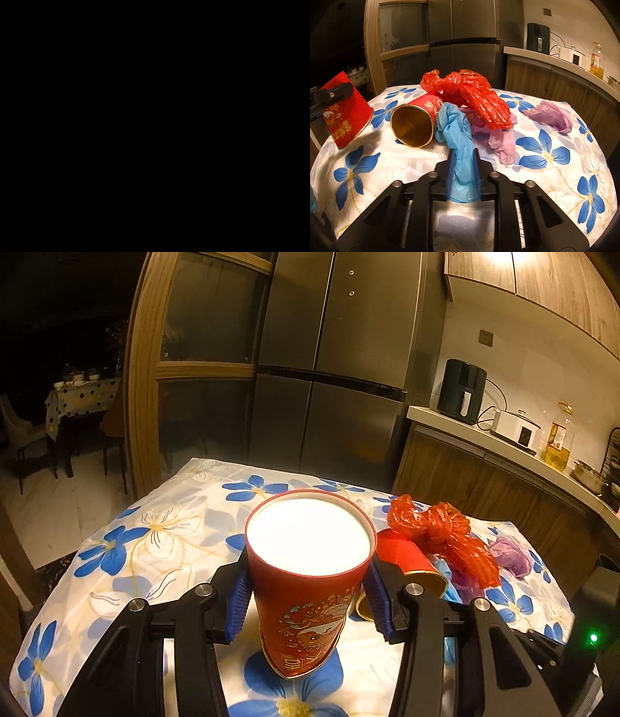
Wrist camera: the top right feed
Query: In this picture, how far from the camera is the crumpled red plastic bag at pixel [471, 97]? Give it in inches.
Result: 5.8
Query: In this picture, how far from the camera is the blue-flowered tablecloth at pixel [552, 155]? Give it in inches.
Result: 5.3
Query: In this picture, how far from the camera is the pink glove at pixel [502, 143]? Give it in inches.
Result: 5.8
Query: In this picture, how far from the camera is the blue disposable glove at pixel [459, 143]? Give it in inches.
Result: 5.0
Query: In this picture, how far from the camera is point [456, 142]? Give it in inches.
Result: 5.0
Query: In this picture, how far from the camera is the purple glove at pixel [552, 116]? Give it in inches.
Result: 7.2
